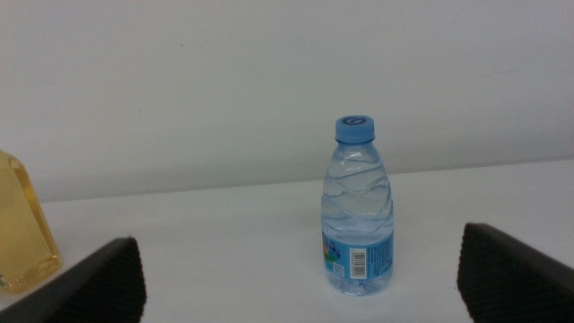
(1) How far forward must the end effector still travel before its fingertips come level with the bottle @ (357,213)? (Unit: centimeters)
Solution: about 19.7cm
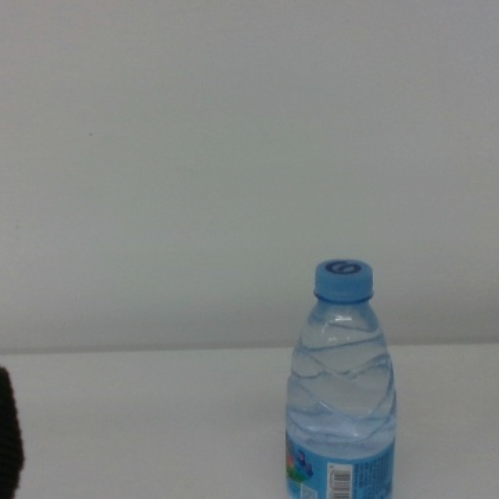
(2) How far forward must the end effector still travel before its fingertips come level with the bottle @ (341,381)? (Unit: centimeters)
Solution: about 18.9cm
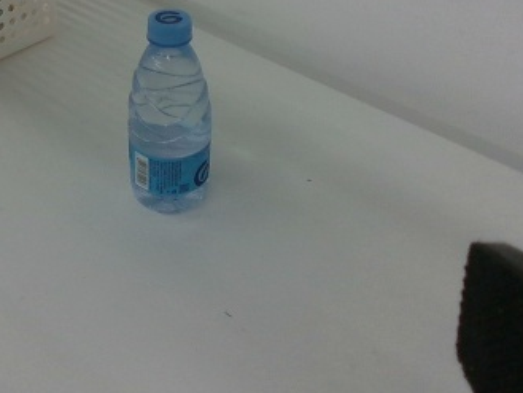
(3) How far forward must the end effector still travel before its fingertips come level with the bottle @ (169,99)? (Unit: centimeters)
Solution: about 39.8cm
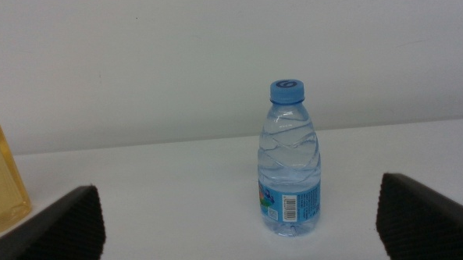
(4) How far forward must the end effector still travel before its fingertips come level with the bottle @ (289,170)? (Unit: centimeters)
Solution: about 19.7cm
